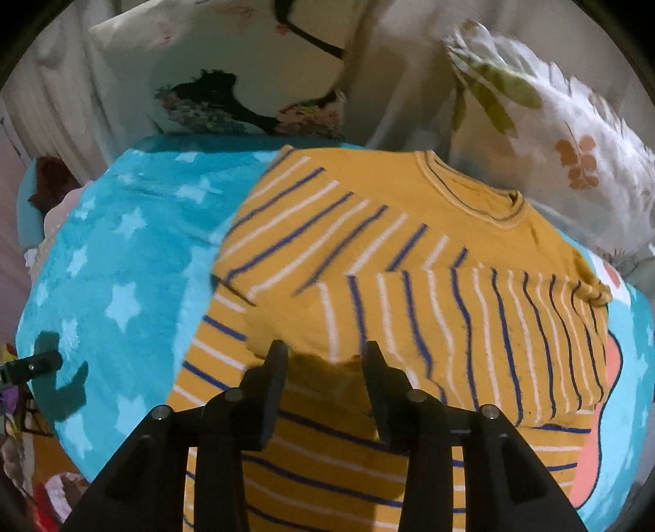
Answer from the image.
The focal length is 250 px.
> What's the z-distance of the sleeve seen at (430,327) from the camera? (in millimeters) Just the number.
162
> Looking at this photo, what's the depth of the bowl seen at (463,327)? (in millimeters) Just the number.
Not in the image.
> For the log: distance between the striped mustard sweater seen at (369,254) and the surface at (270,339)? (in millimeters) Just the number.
93
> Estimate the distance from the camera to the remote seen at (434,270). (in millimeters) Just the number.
Remote not visible.
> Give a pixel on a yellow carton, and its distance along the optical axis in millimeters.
Not in the image.
